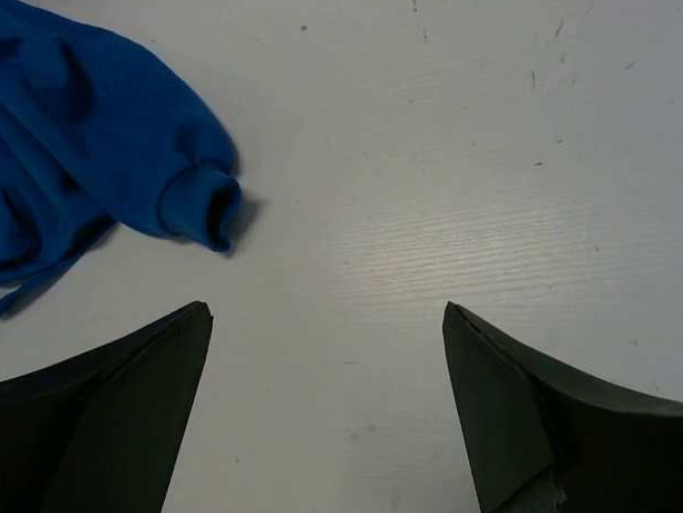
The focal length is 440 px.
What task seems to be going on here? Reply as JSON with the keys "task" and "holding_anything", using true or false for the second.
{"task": "getting ready to handle a blue garment", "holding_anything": false}

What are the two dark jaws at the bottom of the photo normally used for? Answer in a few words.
Gripping and picking up objects

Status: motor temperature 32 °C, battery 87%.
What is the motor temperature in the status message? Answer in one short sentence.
The motor temperature is 32 °C.

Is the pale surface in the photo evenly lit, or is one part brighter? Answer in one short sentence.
The pale surface is brighter towards the right side, where light reflects off it.

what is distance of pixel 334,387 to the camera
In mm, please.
351 mm

